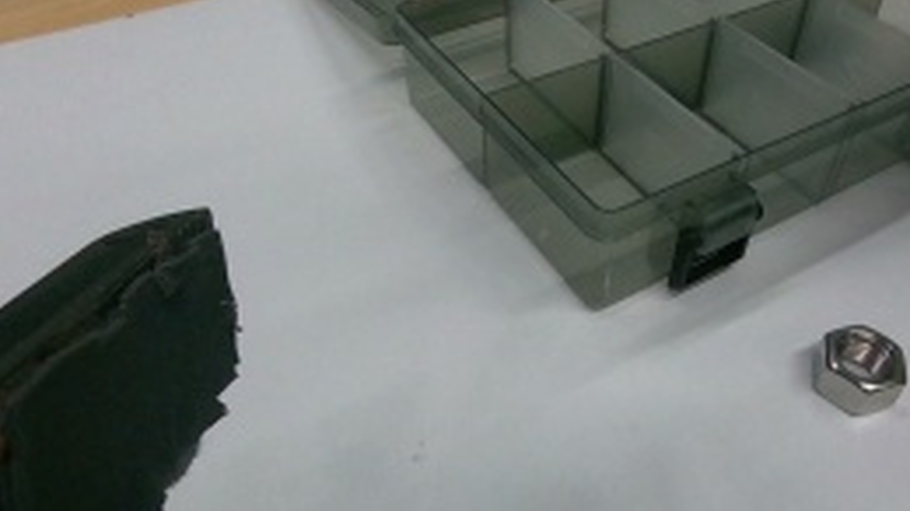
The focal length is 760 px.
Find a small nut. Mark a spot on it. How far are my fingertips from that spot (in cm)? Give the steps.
Where the fingertips would meet: pixel (579, 268), depth ≈ 11.4 cm
Small nut: pixel (862, 369), depth ≈ 19.7 cm
Forward = object depth - fingertip depth = 19.7 - 11.4 = 8.3 cm
Right of the fingertips ≈ 8.1 cm
Down from the fingertips ≈ 3.2 cm
Total distance = sqrt(forward^2 + right^2 + down^2) = sqrt(8.3^2 + 8.1^2 + 3.2^2) = 12.0 cm
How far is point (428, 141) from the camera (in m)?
0.284
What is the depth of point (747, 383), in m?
0.208
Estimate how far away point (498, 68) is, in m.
0.313
